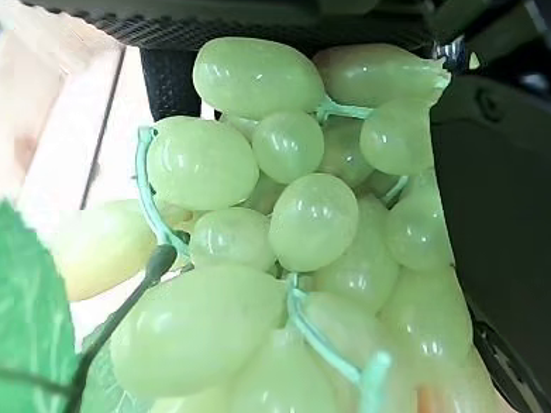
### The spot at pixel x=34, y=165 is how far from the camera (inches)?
Approx. 12.4 inches.

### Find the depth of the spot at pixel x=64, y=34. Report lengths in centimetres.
Approx. 34.1 centimetres.

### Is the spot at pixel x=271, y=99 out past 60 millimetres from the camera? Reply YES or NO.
YES.

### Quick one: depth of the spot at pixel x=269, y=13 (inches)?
Approx. 2.5 inches.

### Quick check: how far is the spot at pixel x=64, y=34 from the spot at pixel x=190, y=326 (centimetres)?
Approx. 35.1 centimetres.

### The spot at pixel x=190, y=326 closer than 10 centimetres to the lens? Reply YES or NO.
YES.

